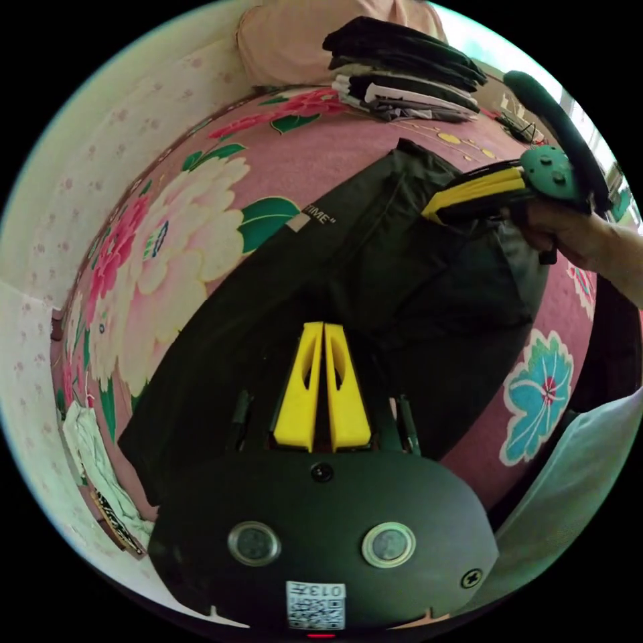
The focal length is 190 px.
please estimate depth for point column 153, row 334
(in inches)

roughly 10.2 in

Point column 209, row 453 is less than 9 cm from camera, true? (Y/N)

N

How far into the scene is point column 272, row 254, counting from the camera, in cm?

roughly 22.4 cm

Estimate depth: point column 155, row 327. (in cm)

roughly 26.2 cm

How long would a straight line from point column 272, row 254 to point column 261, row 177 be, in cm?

roughly 22.8 cm

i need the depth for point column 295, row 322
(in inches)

roughly 7.8 in

